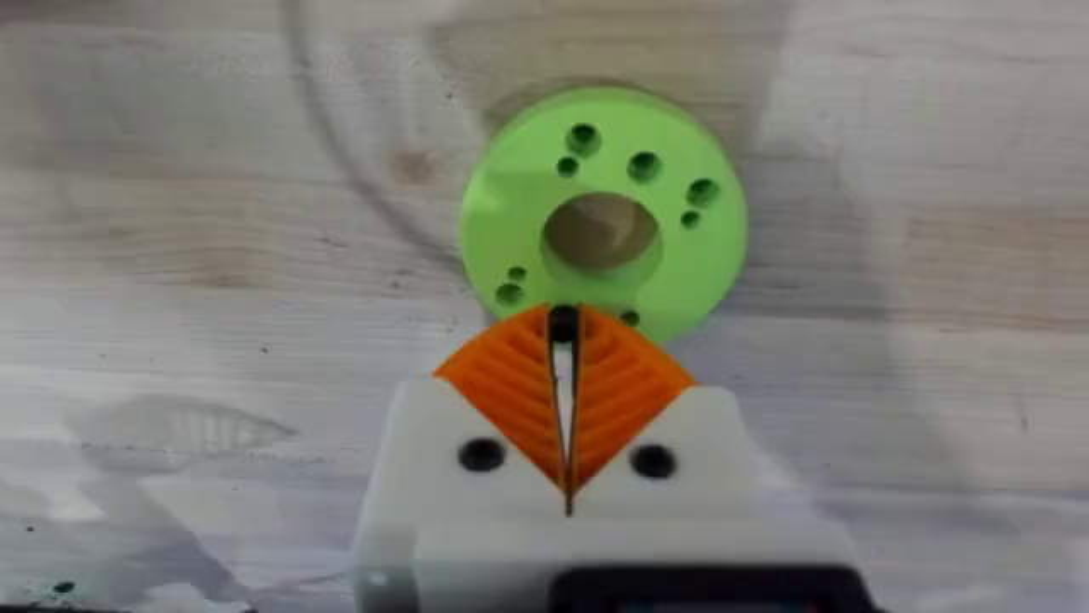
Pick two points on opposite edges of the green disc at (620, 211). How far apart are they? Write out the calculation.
Real size: about 8.6 cm
Opposite edges: (466, 187), (745, 232)
Apparent size = sqrt((745 - 466)^2 + (232 - 187)^2) = 283 px
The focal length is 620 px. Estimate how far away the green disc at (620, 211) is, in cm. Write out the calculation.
Distance = focal length * real size / apparent size = 620 * 8.6 / 283 = 18.8 cm
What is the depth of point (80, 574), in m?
0.355
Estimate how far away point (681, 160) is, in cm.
17.8
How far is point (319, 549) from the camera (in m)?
0.328
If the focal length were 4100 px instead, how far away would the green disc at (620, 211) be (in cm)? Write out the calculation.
Distance = focal length * real size / apparent size = 4100 * 8.6 / 283 = 124.6 cm
